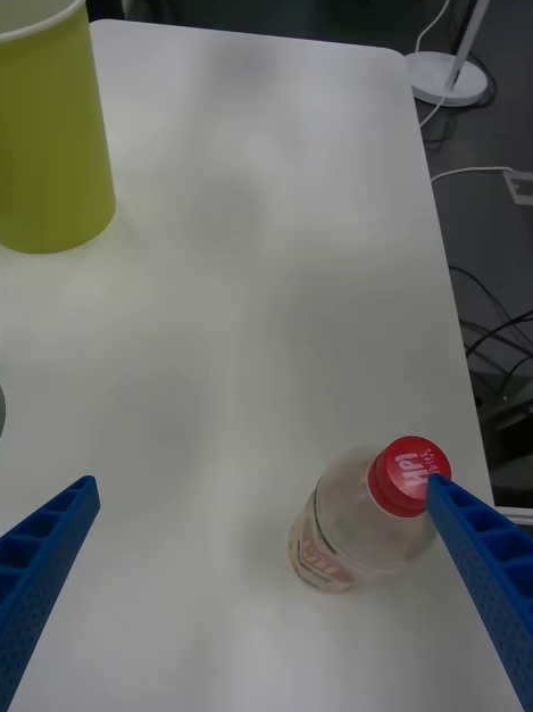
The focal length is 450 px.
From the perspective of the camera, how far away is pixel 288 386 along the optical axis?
45.0 centimetres

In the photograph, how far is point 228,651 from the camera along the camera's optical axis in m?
0.325

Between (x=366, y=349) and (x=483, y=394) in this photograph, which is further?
(x=483, y=394)

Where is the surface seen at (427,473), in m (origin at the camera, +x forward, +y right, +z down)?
(0.188, 0.068, 0.050)

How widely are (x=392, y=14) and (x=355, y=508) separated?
3.441m

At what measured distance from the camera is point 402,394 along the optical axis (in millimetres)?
454

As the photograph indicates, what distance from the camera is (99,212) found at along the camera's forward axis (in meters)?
0.527

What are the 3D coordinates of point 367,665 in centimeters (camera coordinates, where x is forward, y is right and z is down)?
(32.6, 7.5, 23.0)

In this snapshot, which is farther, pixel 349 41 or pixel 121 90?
pixel 349 41

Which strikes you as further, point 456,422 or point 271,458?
point 456,422

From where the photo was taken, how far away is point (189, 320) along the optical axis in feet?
1.594

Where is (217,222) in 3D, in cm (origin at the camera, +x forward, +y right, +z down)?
(57.1, -6.2, -17.0)

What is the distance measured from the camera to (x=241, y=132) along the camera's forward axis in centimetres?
68.1

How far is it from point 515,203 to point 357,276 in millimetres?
1649

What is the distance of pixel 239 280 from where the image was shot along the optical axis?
0.521m

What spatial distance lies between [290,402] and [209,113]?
0.516 m

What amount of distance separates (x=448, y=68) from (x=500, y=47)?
22.86 inches

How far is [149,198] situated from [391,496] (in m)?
0.522

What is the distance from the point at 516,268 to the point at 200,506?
5.357ft

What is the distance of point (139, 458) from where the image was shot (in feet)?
1.311

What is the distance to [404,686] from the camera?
1.050 ft

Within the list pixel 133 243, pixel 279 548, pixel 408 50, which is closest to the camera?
pixel 279 548

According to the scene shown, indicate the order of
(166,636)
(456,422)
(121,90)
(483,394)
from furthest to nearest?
(483,394) → (121,90) → (456,422) → (166,636)
